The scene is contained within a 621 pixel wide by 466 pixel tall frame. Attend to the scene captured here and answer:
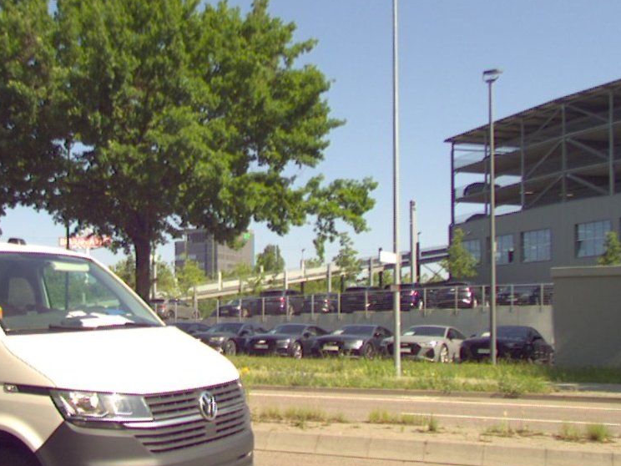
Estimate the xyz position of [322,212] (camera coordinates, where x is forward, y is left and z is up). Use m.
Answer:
(30.00, -0.32, 0.67)

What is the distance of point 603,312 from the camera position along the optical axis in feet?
78.9

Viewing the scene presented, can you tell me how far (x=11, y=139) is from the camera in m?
23.8

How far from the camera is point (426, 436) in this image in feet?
27.1

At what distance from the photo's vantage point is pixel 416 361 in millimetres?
26459

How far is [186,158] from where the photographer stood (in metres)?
21.8

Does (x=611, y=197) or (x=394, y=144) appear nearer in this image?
(x=394, y=144)

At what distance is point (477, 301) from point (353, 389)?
23.9 m

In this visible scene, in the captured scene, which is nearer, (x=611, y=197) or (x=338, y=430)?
(x=338, y=430)

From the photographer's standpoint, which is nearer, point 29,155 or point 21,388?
point 21,388

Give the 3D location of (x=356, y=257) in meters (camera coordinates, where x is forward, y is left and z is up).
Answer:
(58.20, -2.89, -1.67)

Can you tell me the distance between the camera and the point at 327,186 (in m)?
30.7

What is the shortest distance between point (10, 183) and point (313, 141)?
9.84 metres

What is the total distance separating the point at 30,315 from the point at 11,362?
1338 millimetres

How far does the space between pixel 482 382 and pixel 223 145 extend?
475 inches

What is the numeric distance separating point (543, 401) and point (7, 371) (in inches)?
565

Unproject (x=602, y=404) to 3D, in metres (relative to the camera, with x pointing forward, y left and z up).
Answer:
(17.22, -5.40, -3.21)

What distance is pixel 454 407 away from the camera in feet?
50.1

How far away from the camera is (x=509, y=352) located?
84.1 ft

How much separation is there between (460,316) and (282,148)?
19.1 metres

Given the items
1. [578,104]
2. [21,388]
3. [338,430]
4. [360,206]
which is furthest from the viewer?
[578,104]

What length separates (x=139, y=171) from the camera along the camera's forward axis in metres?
22.3

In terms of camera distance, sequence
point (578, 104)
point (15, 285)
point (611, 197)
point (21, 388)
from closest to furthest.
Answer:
point (21, 388) → point (15, 285) → point (611, 197) → point (578, 104)
